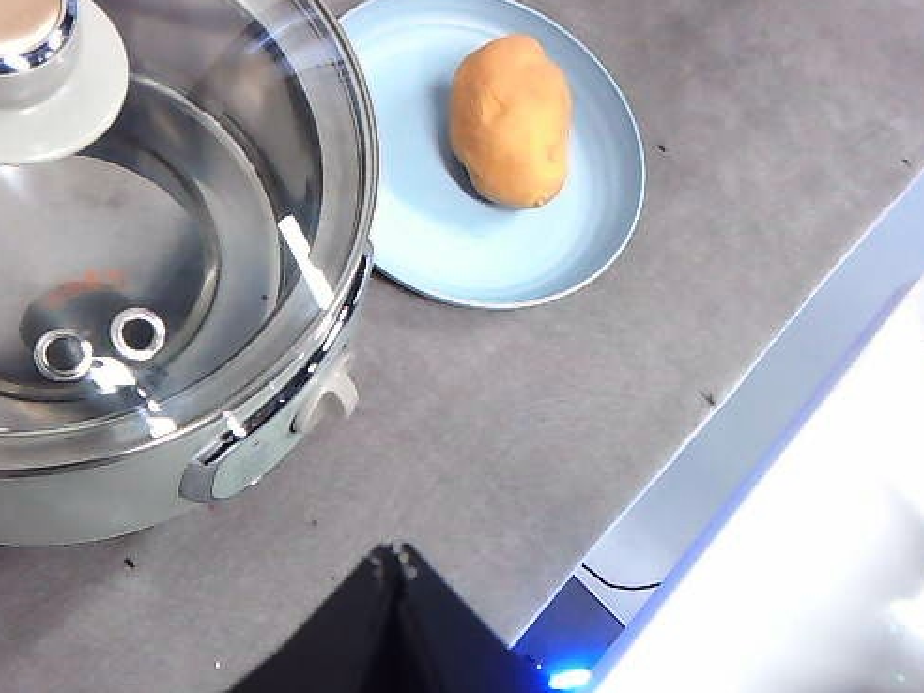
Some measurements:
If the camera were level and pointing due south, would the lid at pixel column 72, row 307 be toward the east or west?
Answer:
east
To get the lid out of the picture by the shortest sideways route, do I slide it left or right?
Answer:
left
